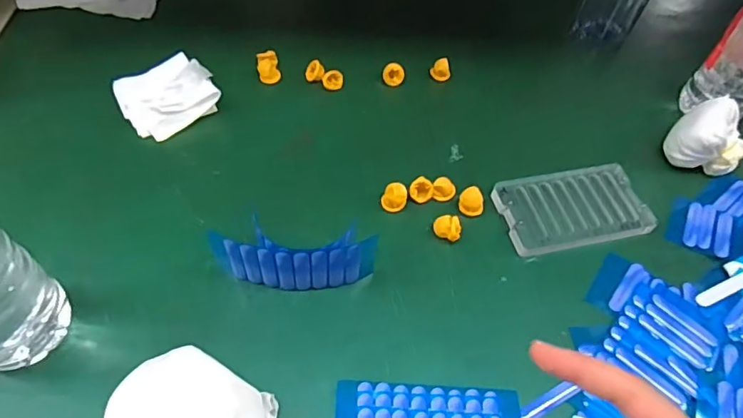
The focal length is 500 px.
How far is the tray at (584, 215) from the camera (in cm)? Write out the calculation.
Edges: (508, 234), (648, 206)
True span ≈ 12.0 cm
Span in the image = √((648 − 508)² + (234 − 206)²) = 143 px
Distance = focal length × true span / span in the image = 500 × 12.0 / 143 = 42.0 cm
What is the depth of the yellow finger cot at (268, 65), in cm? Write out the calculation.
Edges: (265, 50), (272, 84)
True span ≈ 3.4 cm
Span in the image = √((272 − 265)² + (84 − 50)²) = 35 px
Distance = focal length × true span / span in the image = 500 × 3.4 / 35 = 48.6 cm
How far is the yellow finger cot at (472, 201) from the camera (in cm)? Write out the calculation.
Edges: (470, 186), (470, 217)
True span ≈ 2.6 cm
Span in the image = 217 − 186 = 31 px
Distance = focal length × true span / span in the image = 500 × 2.6 / 31 = 41.9 cm
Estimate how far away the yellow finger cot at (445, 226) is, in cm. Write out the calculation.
Edges: (432, 228), (461, 228)
True span ≈ 2.3 cm
Span in the image = 461 − 432 = 29 px
Distance = focal length × true span / span in the image = 500 × 2.3 / 29 = 39.7 cm
